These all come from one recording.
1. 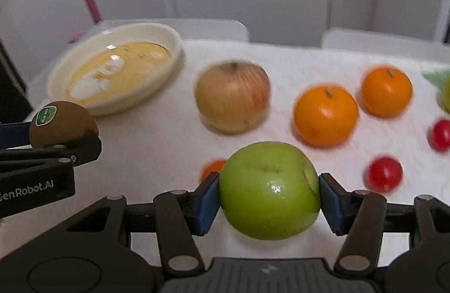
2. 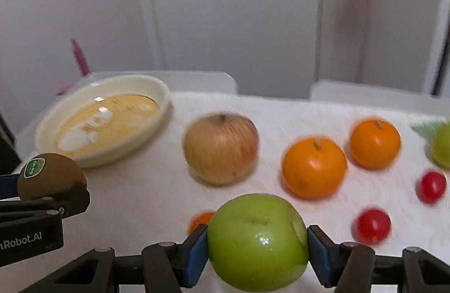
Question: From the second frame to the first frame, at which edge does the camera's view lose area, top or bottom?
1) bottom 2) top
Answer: 2) top

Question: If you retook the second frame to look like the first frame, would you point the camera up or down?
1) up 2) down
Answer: 2) down

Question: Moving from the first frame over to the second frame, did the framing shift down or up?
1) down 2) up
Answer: 2) up

